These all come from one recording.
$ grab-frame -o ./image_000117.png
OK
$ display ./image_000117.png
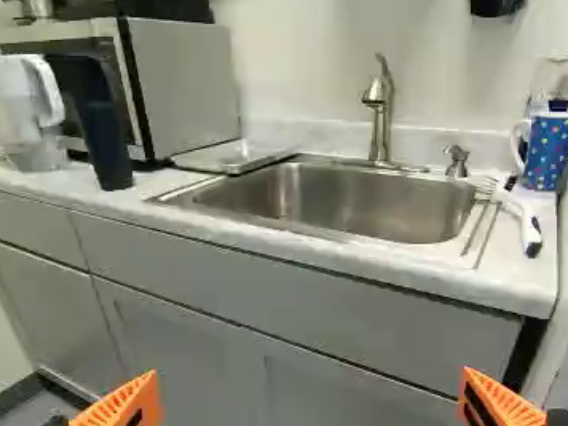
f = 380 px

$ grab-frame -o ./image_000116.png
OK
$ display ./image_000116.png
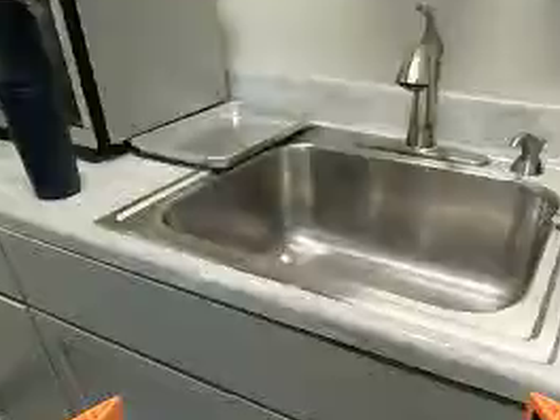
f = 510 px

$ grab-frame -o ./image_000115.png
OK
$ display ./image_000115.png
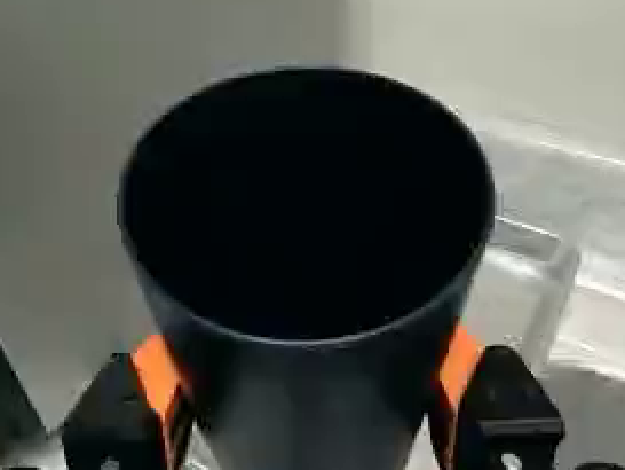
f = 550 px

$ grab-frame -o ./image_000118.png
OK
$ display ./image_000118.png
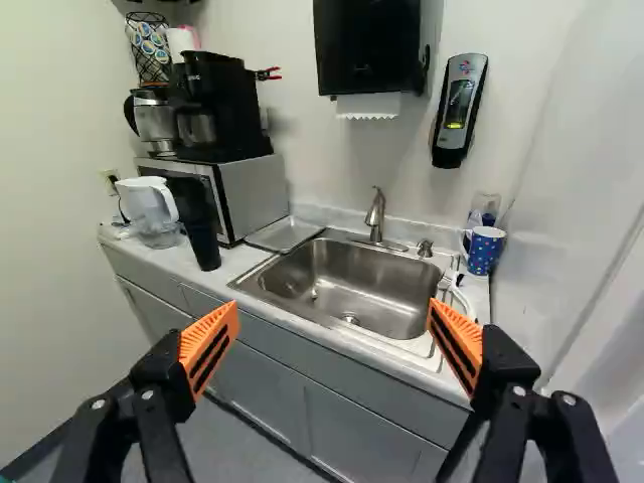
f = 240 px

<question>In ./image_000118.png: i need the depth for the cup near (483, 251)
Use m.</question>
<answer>0.724</answer>
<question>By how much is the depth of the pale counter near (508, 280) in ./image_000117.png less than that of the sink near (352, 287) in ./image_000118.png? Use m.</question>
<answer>0.551</answer>
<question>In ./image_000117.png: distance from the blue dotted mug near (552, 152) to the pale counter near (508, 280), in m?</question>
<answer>0.425</answer>
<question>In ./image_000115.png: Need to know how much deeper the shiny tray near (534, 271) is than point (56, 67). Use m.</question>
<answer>0.220</answer>
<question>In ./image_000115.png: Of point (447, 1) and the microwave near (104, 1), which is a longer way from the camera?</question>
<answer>point (447, 1)</answer>
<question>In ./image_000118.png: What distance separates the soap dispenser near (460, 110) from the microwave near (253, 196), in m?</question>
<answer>0.760</answer>
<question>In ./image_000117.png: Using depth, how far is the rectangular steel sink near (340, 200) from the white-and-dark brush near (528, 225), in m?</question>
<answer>0.494</answer>
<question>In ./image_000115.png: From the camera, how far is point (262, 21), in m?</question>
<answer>0.367</answer>
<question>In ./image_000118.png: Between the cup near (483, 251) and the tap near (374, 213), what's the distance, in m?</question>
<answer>0.365</answer>
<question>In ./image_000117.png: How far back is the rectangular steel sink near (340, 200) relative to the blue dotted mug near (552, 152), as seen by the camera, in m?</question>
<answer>0.262</answer>
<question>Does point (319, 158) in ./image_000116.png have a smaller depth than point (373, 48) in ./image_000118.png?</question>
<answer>nope</answer>
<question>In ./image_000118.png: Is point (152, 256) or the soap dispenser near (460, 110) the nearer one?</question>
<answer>soap dispenser near (460, 110)</answer>
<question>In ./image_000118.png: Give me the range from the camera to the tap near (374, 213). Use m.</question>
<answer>0.879</answer>
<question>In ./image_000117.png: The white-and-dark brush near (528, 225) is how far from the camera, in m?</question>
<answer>0.558</answer>
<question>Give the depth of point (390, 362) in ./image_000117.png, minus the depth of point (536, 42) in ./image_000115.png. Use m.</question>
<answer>0.094</answer>
